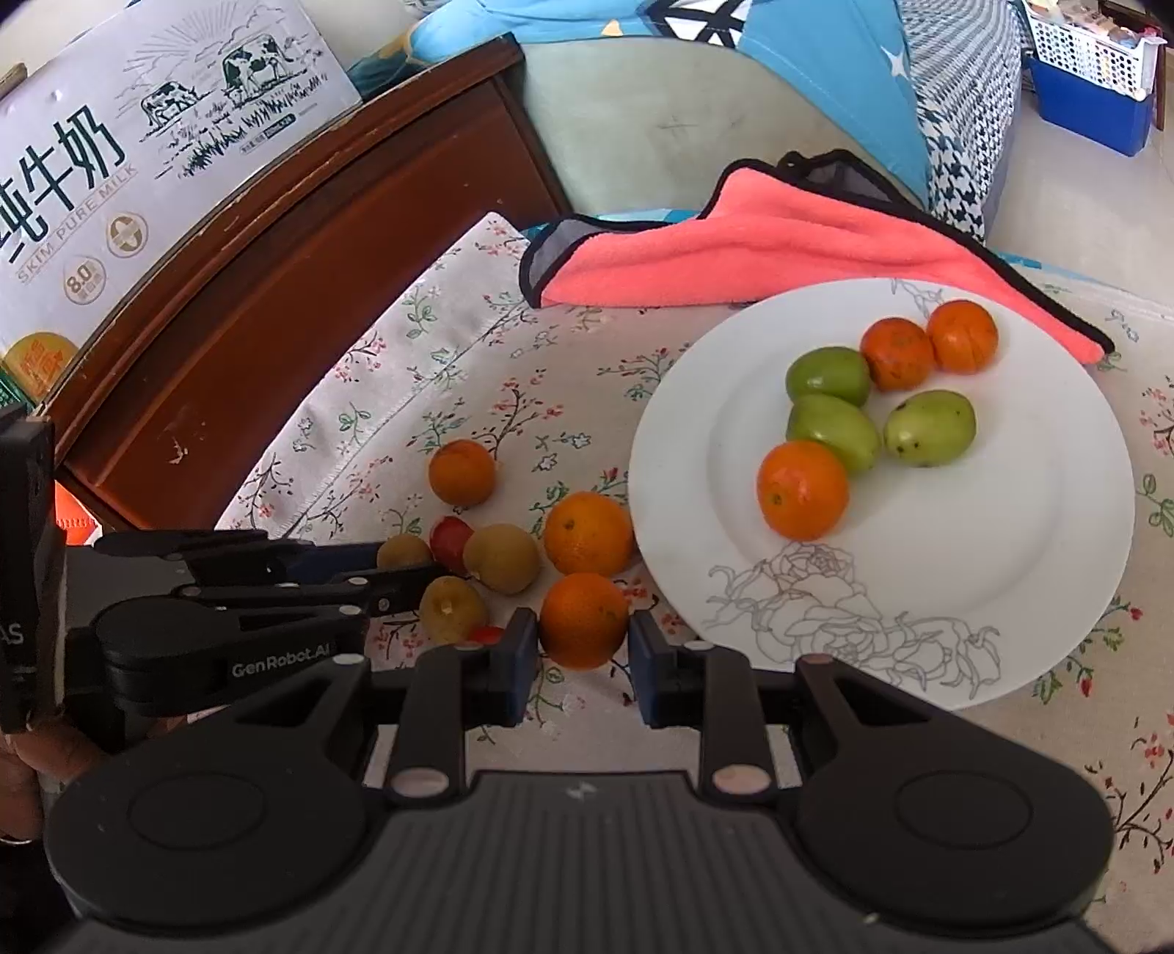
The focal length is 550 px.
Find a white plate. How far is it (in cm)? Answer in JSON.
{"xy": [955, 581], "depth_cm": 14.6}
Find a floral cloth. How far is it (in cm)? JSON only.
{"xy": [552, 389], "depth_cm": 28.9}
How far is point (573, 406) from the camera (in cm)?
27.5
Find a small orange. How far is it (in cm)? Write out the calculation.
Position in the image: (462, 472)
Edges: (461, 439), (461, 506)
Size in pixels = 506 - 439 = 67 px
Real size ≈ 3.1 cm
Depth = focal length × real size / size in pixels = 550 × 3.1 / 67 = 25.4 cm
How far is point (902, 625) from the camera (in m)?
0.143
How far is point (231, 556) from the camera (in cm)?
19.3
